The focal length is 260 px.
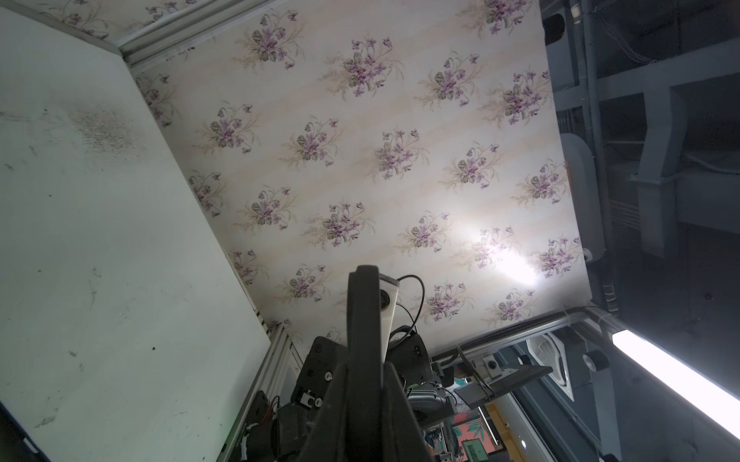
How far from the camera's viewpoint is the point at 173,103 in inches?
25.29

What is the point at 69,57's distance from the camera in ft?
1.41

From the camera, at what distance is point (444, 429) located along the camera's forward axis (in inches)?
28.49

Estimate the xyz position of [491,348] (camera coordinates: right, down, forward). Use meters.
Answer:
(0.401, 0.357, 0.823)

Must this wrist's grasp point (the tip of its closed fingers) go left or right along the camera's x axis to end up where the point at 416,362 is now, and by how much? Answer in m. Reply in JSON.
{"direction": "right", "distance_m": 0.067}

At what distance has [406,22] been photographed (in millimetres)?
625

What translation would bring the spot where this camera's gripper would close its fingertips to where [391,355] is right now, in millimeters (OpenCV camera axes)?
(36, 104, 244)

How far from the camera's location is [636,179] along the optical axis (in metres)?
1.88

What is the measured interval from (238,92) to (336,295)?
58.0 centimetres

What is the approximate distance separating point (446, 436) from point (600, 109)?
8.309ft

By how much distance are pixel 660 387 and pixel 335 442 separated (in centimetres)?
88.2

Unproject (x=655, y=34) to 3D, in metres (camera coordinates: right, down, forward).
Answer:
(2.185, -1.359, 1.952)

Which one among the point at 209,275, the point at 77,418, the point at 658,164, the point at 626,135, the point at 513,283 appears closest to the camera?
the point at 77,418

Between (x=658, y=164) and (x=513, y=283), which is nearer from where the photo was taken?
(x=513, y=283)

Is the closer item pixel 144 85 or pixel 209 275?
pixel 209 275

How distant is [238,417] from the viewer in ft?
1.71

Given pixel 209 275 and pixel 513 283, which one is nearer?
pixel 209 275

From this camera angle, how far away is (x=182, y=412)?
0.41 meters

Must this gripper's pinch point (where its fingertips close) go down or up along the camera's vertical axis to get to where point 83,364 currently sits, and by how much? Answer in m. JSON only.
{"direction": "down", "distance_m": 0.103}

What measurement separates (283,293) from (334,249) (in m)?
0.21

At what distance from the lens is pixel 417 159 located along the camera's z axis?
71.1 centimetres

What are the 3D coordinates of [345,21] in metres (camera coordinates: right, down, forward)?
(-0.045, -0.459, 0.617)

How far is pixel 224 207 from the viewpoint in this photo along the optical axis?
2.348 feet

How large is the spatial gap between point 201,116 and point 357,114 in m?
0.39

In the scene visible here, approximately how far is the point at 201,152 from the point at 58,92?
11.23 inches

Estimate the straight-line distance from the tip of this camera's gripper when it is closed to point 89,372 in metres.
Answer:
0.42

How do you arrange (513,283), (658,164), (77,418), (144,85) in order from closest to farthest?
1. (77,418)
2. (144,85)
3. (513,283)
4. (658,164)
